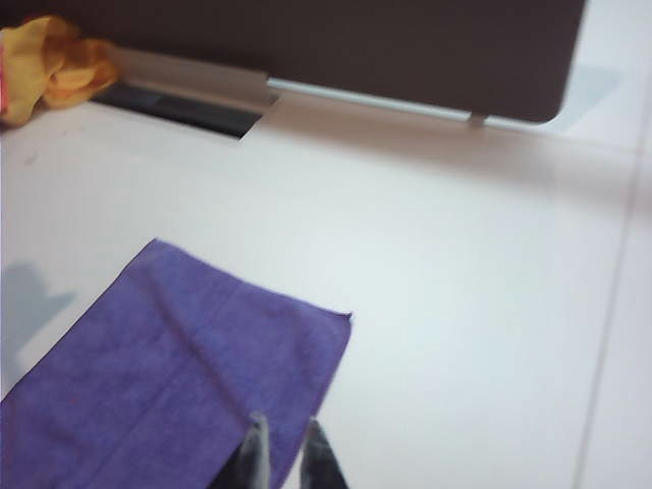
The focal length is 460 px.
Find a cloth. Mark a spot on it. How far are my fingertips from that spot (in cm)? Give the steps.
Where the fingertips would meet: at (288, 423), depth ~ 9.6 cm
Cloth: at (173, 345), depth ~ 48.7 cm
Forward = object depth - fingertip depth = 48.7 - 9.6 = 39.1 cm
Right of the fingertips ~ -15.7 cm
Down from the fingertips ~ 7.1 cm
Straight-line distance = sqrt(forward**2 + right**2 + down**2) = sqrt(39.1**2 + (-15.7)**2 + 7.1**2) = 42.7 cm
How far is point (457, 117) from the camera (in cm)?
66.9
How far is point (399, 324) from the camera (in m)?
0.468
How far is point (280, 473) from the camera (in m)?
0.386
